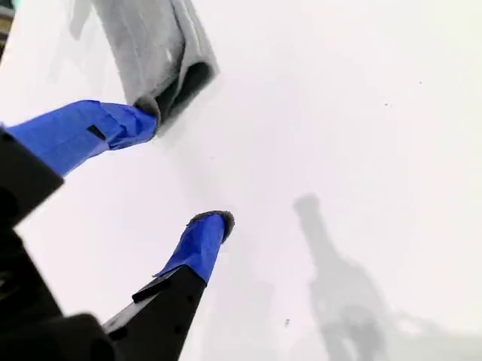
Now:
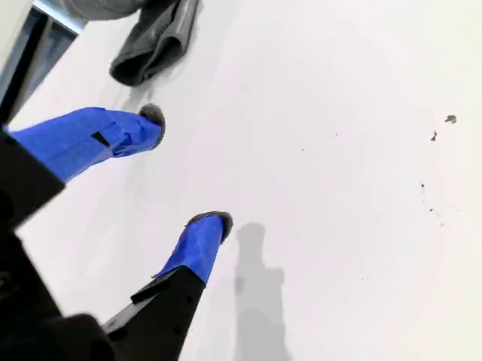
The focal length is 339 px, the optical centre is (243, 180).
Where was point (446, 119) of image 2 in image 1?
out of view
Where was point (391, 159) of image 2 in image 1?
out of view
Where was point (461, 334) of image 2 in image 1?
out of view
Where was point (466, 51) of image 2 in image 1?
out of view
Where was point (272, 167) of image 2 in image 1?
[371, 146]
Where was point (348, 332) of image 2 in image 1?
out of view
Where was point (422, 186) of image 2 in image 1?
out of view
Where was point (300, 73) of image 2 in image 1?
[370, 53]
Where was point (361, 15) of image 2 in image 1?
out of view
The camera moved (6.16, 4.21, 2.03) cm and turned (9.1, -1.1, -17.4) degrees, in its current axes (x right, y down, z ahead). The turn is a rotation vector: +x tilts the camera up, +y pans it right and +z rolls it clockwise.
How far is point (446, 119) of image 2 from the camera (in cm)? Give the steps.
Same point in image 1: out of view, so can't triangulate
Estimated depth ≈ 12.9 cm
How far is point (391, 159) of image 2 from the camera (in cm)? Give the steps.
Same point in image 1: out of view, so can't triangulate
Estimated depth ≈ 13.8 cm
